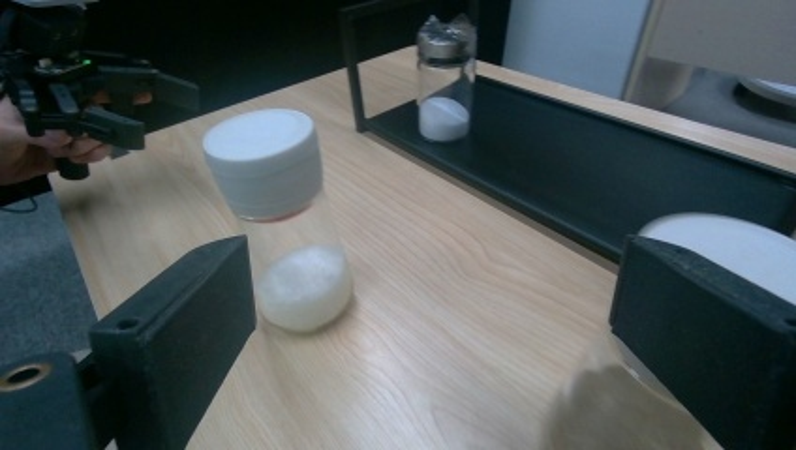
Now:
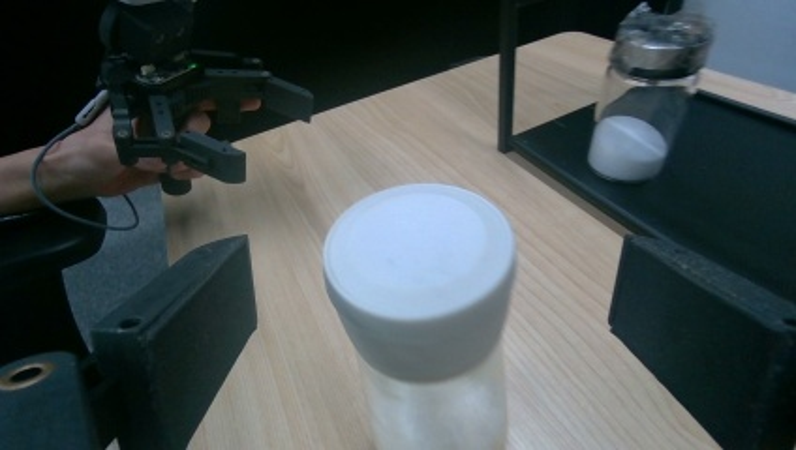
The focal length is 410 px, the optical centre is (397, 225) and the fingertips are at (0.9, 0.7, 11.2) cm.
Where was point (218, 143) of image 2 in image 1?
[119, 117]
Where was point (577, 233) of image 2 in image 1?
[411, 178]
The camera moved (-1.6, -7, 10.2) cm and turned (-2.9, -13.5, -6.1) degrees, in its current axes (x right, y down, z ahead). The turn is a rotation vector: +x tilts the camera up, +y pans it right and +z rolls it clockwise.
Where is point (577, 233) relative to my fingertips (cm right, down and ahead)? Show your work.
Same point in image 1: (411, 178)
Lens distortion: small
Corrected for the turn = (411, 178) rotated by (2.9, 13.5, 6.1) degrees = (517, 162)
Disparity in y = 162 - 233 = -71 px
Pixels from centre = 162 - 225 = -63 px
Depth = (focal length * move down - pixels from centre * move ahead) / disparity = (410 * (-7) - (-63) * 10.2) / (-71) = (-2870 - (-642.6)) / (-71) = -2227.4 / (-71) = 31.4 cm
Right of the camera = (x - centre x) * depth / focal length = (577 - 397) * 31.4 / 410 = 13.8 cm
Down from the camera = (y - centre y) * depth / focal length = (233 - 225) * 31.4 / 410 = 0.6 cm
Offset = (right, down, depth) - fingertips = (13.8, 0.6, 31.4) - (0.9, 0.7, 11.2) = (12.9, -0.1, 20.2) cm
If I closed now, would that point be between the fingertips? no
